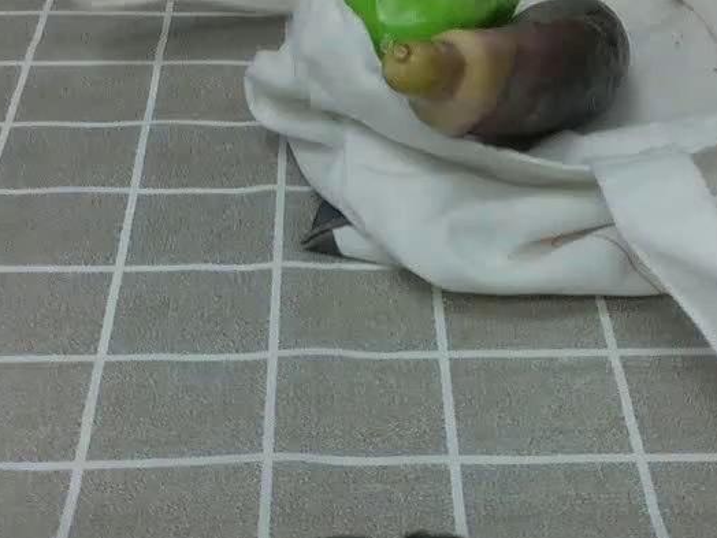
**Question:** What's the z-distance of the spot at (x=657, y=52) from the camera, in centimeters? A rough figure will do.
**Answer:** 43 cm.

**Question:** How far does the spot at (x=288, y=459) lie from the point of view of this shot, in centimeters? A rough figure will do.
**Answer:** 29 cm.

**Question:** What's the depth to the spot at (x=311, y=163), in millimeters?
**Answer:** 358 mm.

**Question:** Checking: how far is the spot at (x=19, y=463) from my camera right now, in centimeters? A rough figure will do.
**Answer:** 29 cm.

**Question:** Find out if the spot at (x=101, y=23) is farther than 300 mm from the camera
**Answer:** Yep.

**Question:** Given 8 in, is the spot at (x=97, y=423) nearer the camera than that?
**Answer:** Nope.

